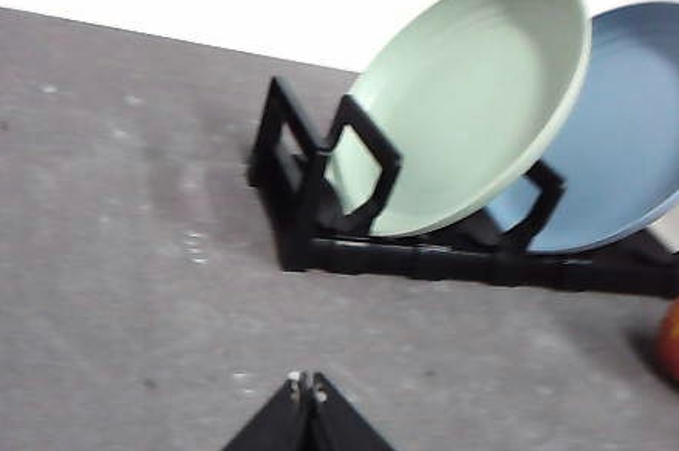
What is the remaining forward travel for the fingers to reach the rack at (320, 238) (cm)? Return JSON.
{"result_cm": 28.5}
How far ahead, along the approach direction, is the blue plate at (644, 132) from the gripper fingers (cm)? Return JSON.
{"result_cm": 36.4}
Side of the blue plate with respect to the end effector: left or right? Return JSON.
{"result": "right"}
